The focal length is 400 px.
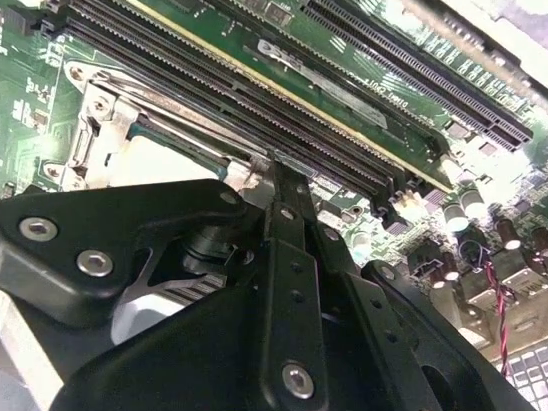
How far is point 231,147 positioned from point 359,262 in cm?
9.0

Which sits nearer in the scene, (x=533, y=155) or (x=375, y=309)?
(x=375, y=309)

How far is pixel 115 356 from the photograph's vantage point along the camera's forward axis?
6.0 centimetres

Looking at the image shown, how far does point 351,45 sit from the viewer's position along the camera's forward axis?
0.434 ft

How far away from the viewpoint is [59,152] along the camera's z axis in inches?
6.85

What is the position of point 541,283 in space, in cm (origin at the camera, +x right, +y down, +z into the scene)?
(11.6, 3.4, 17.6)

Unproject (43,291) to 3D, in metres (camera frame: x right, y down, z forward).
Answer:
(-0.039, 0.015, 0.065)

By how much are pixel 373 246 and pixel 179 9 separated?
0.456 feet

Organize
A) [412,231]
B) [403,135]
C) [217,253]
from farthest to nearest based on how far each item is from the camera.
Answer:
[412,231] > [403,135] > [217,253]

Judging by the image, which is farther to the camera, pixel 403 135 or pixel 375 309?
pixel 403 135

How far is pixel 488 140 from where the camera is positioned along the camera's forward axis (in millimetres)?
150

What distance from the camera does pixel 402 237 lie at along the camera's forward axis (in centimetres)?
18.8

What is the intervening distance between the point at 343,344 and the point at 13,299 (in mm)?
65

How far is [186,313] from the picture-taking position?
7.5 centimetres

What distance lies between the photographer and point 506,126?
135 mm

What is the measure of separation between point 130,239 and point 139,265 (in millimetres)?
15

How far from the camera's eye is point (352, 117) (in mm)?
121

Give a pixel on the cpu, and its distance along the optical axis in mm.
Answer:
(153, 149), 159 mm
